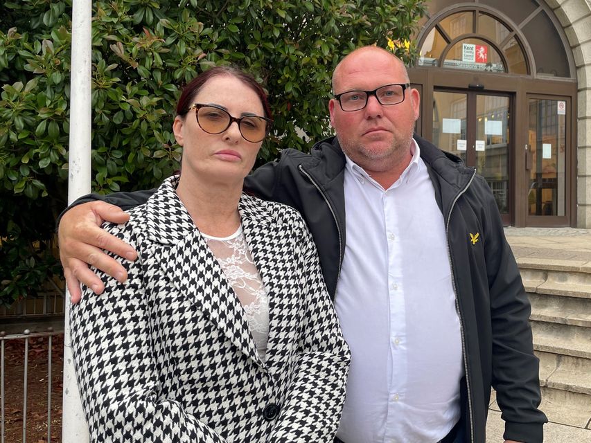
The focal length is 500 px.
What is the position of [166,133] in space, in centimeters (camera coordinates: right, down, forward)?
(-90, -62, 349)

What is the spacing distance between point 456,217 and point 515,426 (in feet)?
2.98

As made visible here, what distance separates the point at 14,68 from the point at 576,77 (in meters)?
10.4

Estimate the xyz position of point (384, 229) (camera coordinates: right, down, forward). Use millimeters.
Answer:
(370, 33, 2089)

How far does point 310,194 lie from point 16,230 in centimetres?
387

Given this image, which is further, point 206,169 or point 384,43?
point 384,43

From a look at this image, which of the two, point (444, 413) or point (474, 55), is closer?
point (444, 413)

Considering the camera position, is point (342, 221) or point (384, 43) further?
point (384, 43)

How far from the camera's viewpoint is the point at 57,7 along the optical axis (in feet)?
12.1

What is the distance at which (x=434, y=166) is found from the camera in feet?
7.40

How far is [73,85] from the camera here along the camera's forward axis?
293 centimetres

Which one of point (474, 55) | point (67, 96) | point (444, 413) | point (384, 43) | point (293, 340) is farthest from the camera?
point (474, 55)

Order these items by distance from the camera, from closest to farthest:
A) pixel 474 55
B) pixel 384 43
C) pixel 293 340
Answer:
pixel 293 340 → pixel 384 43 → pixel 474 55

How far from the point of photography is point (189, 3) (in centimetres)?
395

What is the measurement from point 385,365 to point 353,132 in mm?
990

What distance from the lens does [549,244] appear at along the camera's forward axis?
7339mm

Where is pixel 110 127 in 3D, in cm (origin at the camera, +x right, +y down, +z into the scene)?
(-131, -66, 353)

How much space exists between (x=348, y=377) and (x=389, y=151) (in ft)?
3.13

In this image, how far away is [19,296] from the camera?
505cm

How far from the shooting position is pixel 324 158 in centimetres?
229

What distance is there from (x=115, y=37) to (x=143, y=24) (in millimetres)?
495

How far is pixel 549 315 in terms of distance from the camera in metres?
4.74

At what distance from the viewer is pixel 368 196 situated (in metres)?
2.18
